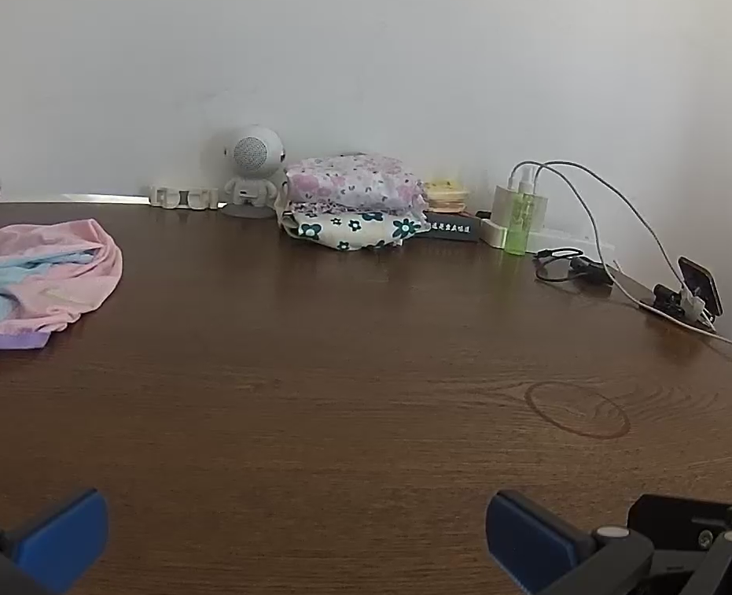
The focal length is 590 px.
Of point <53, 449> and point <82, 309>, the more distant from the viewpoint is point <82, 309>.
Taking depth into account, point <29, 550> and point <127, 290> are 420 millimeters apart.
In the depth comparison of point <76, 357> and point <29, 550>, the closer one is point <29, 550>.
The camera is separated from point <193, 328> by 422 millimeters.
